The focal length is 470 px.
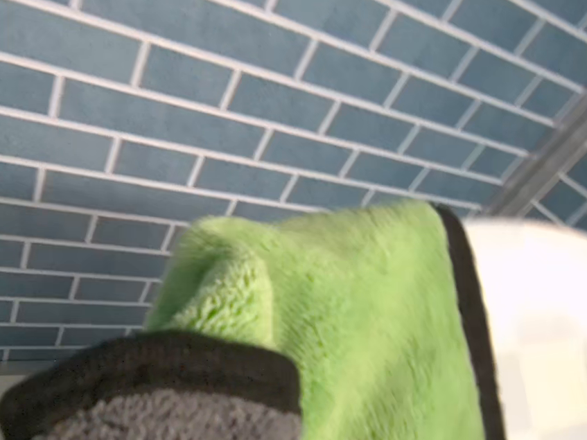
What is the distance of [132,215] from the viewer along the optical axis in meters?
0.47

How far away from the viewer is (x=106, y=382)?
0.192 ft

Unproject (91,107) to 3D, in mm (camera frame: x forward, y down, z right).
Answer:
(377, -90, -170)

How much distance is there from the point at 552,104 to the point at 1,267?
66.8 centimetres

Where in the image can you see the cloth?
[369,396]

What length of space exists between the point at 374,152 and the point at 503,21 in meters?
0.15

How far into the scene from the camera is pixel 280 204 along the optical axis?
569 millimetres

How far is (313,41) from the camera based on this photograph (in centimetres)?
45.9

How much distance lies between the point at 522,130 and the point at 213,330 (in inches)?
27.59

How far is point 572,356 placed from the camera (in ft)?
0.61

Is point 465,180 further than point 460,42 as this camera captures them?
Yes

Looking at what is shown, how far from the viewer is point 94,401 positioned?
0.188 feet

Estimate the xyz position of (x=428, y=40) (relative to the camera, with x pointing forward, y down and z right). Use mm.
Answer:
(529, -155, 116)

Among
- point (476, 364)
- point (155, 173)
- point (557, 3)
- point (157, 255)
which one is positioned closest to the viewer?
point (476, 364)

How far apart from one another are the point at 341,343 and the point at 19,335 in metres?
0.50

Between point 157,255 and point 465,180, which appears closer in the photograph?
point 157,255

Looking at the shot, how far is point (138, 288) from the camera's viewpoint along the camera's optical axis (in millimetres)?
535

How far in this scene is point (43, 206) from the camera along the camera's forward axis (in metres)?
0.40
